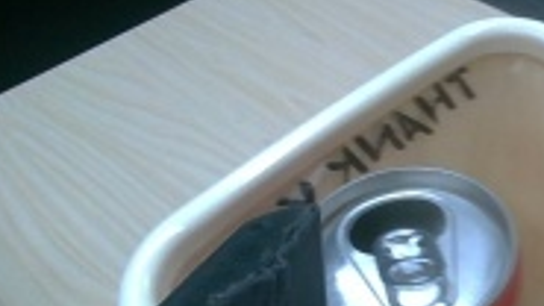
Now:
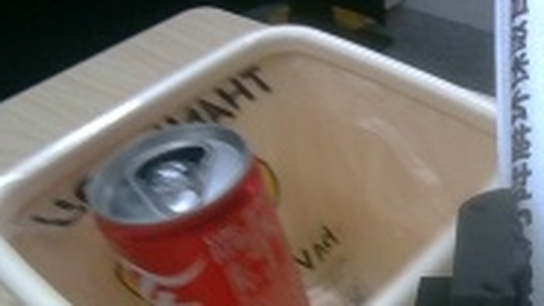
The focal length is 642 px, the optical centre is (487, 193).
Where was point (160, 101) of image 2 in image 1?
[358, 116]
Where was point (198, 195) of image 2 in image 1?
[445, 295]
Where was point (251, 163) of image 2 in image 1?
[514, 248]
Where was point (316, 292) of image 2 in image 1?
out of view
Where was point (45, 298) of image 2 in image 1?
out of view
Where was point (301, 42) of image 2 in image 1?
[529, 42]
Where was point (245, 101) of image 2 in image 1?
[445, 111]
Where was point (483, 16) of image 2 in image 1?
out of view
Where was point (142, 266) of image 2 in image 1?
out of view
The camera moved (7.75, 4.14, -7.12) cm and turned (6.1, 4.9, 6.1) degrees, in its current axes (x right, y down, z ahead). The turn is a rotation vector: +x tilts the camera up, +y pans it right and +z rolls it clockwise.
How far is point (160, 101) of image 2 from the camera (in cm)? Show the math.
Same point in image 1: (358, 116)
Lens distortion: small
Corrected for the turn = (358, 116) rotated by (-6.1, -4.9, -6.1) degrees = (297, 201)
Parallax in x = 297 - 160 = 137 px
Pixels from centre = 297 - 487 = -190 px
Depth = (focal length · move right - pixels from centre · move ahead) / parallax = (642 · 7.75 - (-190) · (-7.12)) / 137 = (4975.5 - 1352.8) / 137 = 3622.7 / 137 = 26.4 cm
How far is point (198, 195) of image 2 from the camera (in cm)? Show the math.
Same point in image 1: (445, 295)
Lens distortion: small
Corrected for the turn = (445, 295) rotated by (-6.1, -4.9, -6.1) degrees = (403, 375)
Parallax in x = 403 - 198 = 205 px
Pixels from centre = 403 - 487 = -84 px
Depth = (focal length · move right - pixels from centre · move ahead) / parallax = (642 · 7.75 - (-84) · (-7.12)) / 205 = (4975.5 - 598.08) / 205 = 4377.42 / 205 = 21.4 cm
